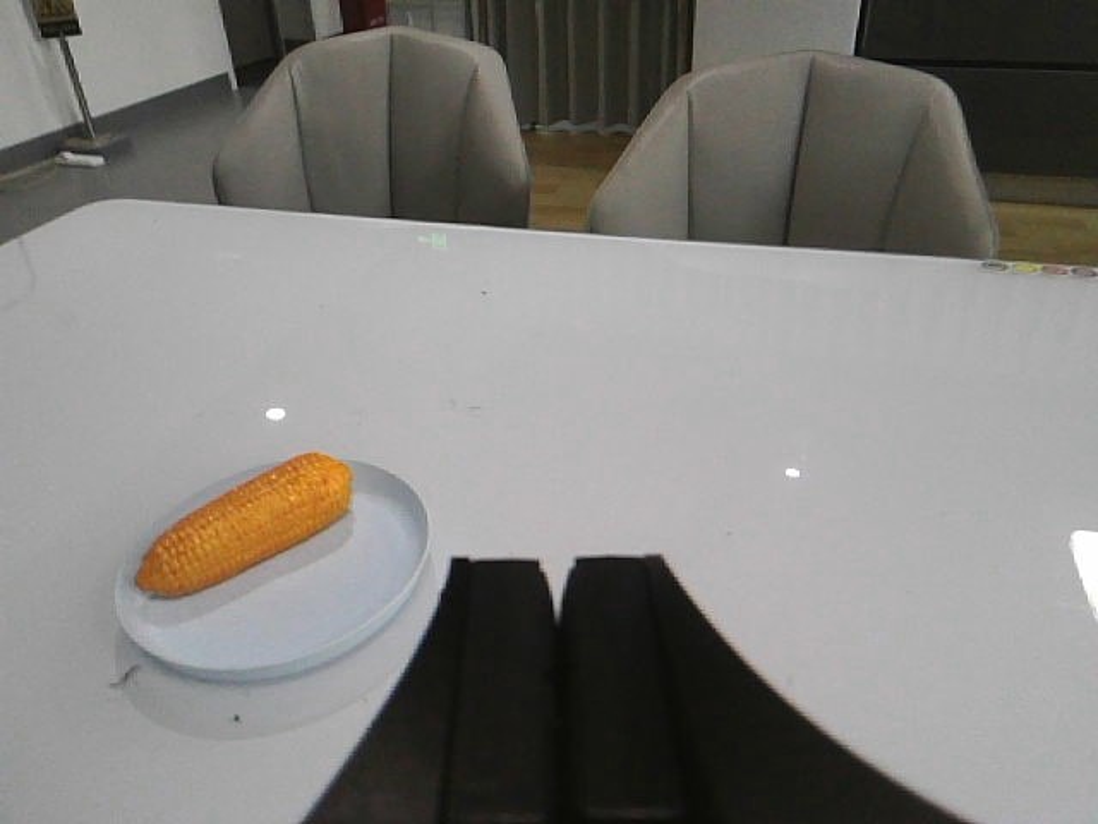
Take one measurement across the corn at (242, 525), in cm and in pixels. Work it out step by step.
True size: about 4.8 cm
Edge pixels: (226, 493), (260, 560)
Size in the image = sqrt((260 - 226)^2 + (560 - 493)^2) = 75 px
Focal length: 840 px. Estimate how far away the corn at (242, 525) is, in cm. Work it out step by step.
Depth = focal length * true size / size in the image = 840 * 4.8 / 75 = 53.8 cm
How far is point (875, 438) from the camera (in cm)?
63.1
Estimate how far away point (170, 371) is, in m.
0.749
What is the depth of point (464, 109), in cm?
123.5
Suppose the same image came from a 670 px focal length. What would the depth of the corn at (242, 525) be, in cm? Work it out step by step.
Depth = focal length * true size / size in the image = 670 * 4.8 / 75 = 42.9 cm
